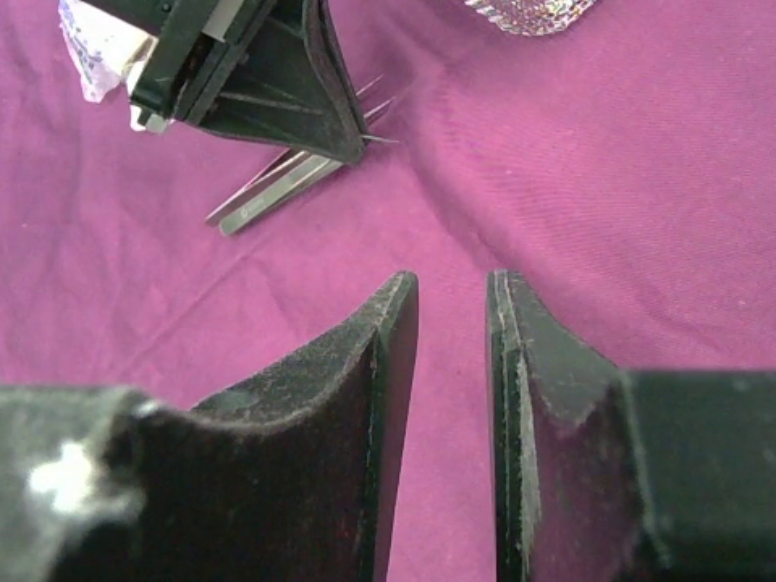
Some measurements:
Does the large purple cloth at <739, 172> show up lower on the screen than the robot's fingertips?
No.
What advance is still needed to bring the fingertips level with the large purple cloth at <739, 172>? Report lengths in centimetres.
About 9.9cm, forward only.
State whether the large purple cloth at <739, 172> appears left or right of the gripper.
The large purple cloth at <739, 172>? right.
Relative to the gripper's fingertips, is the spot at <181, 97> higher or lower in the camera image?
In the camera image, the spot at <181, 97> appears higher than the gripper's fingertips.
